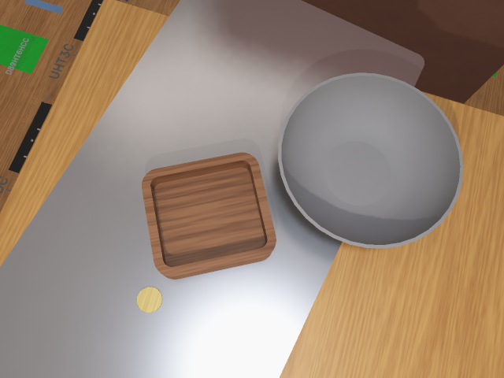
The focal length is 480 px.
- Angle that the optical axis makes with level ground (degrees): 73°
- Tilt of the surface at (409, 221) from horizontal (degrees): 50°
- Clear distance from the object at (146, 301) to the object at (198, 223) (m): 0.013 meters
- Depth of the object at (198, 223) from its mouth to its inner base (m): 0.020 meters
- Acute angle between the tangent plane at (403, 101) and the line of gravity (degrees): 26°
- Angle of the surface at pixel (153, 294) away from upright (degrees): 90°
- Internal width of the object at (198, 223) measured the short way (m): 0.084 meters
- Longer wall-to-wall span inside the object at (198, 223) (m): 0.093 meters
